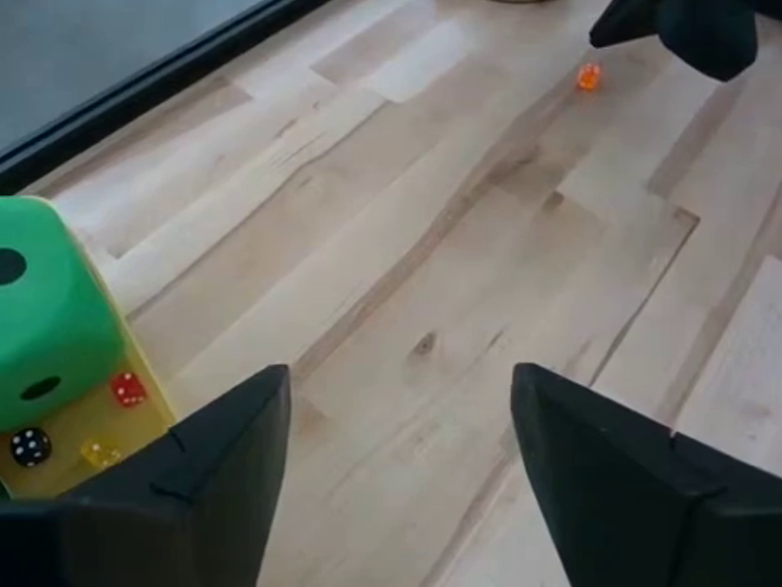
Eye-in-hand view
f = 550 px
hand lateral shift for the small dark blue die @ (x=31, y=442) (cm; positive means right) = -17
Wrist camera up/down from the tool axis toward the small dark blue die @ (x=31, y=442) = down
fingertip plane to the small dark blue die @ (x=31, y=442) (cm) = 13
